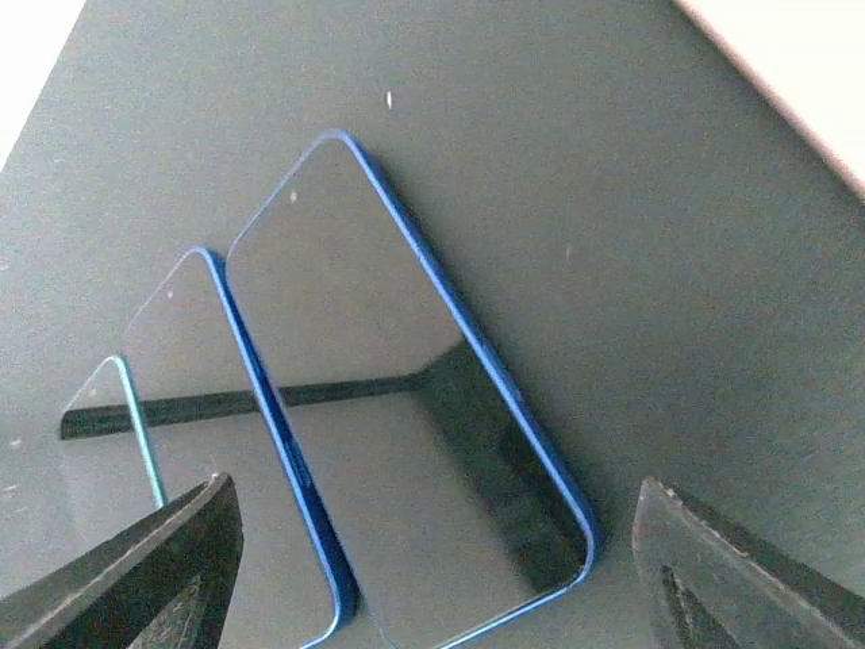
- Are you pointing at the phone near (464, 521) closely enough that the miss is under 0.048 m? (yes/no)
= yes
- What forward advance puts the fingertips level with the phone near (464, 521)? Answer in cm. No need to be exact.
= 3
